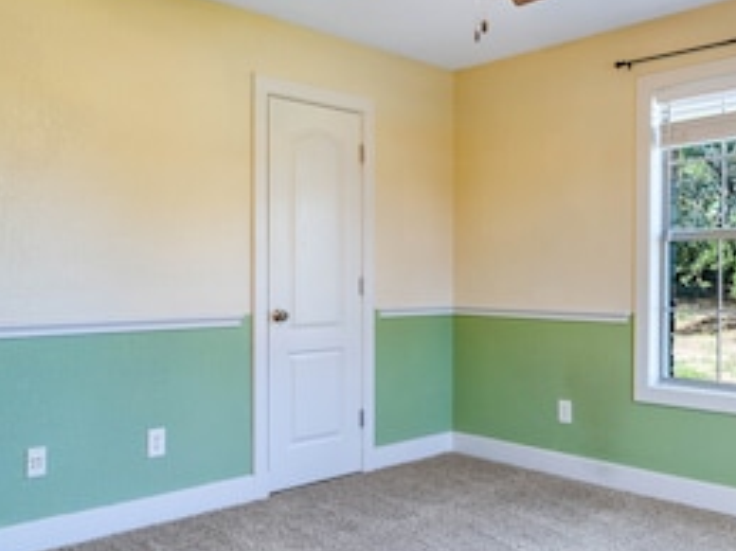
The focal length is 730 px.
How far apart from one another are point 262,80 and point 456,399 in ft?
7.47

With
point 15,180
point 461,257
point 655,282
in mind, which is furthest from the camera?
point 461,257

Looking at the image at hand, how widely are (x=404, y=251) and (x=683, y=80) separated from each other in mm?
1820

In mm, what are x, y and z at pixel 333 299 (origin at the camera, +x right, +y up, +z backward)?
(-167, -142, -4109)

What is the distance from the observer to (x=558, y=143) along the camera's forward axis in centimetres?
409

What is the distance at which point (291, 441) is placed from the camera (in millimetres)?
3891

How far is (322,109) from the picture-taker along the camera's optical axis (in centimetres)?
405

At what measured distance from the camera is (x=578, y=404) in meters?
3.96

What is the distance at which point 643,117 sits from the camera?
3672mm

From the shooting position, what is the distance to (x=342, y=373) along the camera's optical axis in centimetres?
414

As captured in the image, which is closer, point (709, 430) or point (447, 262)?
point (709, 430)

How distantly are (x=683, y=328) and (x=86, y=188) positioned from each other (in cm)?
294

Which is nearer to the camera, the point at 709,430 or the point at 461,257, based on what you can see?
the point at 709,430

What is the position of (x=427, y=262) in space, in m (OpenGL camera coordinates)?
(0.40, 0.07, -4.57)

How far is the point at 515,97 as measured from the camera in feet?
14.3

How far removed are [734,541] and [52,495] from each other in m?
2.88

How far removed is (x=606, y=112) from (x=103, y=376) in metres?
2.84

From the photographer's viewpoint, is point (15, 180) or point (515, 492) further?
point (515, 492)

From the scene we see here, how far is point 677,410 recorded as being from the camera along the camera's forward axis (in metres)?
3.52

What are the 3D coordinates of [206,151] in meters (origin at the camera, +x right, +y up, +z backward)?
(-0.76, 0.59, -3.61)

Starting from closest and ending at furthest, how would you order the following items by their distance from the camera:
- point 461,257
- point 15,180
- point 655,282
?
point 15,180, point 655,282, point 461,257

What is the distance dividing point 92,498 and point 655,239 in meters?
2.95

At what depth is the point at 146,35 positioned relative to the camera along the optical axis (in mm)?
3405
